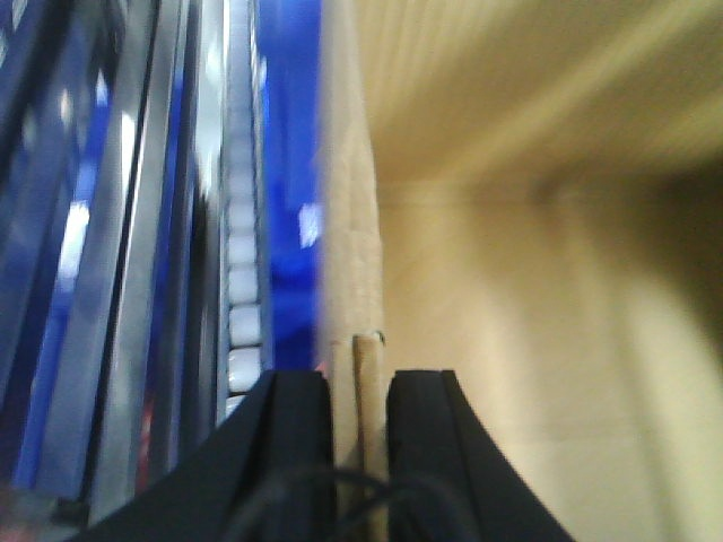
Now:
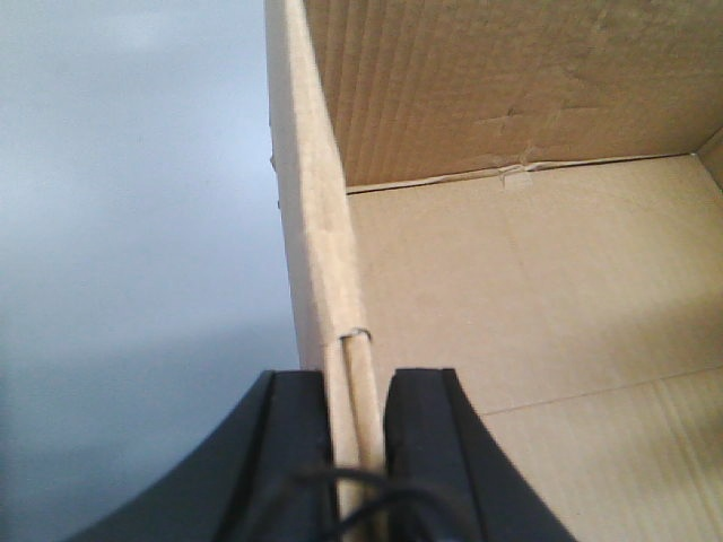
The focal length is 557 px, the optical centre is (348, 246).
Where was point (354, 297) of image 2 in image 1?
moved
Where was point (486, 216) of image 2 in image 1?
[585, 347]
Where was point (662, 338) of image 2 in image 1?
out of view
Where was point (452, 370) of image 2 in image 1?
on the gripper
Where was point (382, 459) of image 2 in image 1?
moved
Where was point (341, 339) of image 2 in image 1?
moved
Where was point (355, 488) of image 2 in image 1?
moved
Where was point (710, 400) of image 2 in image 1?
out of view
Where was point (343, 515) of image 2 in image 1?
on the gripper
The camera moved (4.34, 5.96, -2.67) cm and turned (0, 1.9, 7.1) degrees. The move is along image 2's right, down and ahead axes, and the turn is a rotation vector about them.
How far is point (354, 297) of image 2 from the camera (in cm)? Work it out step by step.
Same point in image 1: it moved, so can't triangulate
Depth by eye ≈ 9.3 cm
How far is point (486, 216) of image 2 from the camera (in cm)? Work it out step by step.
Same point in image 1: (585, 347)
Lens distortion: small
With the camera's turn undone = (585, 347) rotated by (0, -1.9, -7.1) degrees = (574, 317)
Parallax in y = 317 - 216 = 101 px
Pixels from centre = 317 - 246 = 71 px
Depth = (focal length · move down - pixels from centre · move ahead) / parallax = (557 · 5.96 - 71 · (-2.67)) / 101 = (3319.72 - (-189.57)) / 101 = 3509.29 / 101 = 34.7 cm
